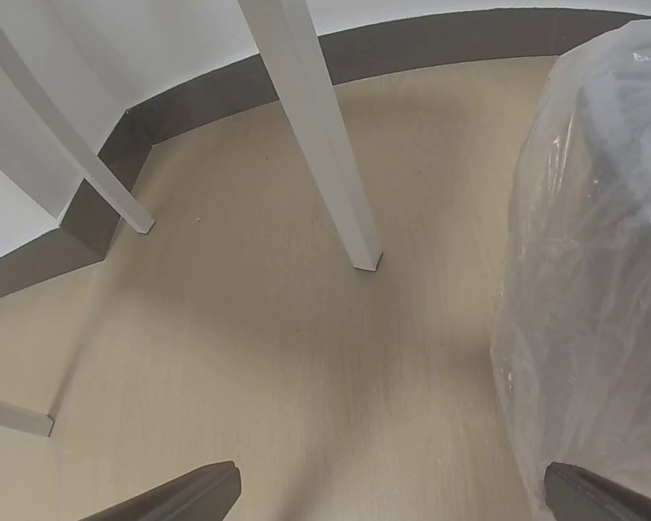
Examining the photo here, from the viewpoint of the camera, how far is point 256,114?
0.604 metres

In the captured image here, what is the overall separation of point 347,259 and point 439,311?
0.117 meters

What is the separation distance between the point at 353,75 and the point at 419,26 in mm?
141

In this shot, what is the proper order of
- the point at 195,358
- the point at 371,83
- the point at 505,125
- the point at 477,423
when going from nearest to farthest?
the point at 477,423
the point at 195,358
the point at 505,125
the point at 371,83

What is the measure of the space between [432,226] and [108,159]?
564mm

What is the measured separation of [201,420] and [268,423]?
3.10 inches

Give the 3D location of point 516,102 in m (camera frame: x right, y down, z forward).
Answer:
(0.278, -0.250, 0.435)

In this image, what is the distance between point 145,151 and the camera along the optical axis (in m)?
0.652

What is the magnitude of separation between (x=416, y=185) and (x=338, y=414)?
0.903ft

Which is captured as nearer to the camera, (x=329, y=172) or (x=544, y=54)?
(x=329, y=172)

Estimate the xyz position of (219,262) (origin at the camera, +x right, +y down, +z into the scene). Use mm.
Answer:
(-135, 1, 425)

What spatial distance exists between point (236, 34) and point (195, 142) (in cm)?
20.7

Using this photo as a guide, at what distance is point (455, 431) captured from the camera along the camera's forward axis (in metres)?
0.236

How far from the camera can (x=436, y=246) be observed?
0.338 meters

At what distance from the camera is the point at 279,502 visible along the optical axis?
9.76 inches

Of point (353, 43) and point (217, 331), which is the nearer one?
point (217, 331)

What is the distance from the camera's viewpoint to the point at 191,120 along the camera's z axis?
633 millimetres

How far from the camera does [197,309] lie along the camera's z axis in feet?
1.293

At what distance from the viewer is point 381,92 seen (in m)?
0.534

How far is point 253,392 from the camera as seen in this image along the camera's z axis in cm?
31.4

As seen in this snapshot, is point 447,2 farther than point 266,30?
Yes

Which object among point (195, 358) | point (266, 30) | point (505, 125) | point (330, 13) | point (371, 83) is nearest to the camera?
point (266, 30)

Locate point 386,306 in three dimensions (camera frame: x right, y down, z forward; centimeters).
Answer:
(5.8, 4.4, 31.9)
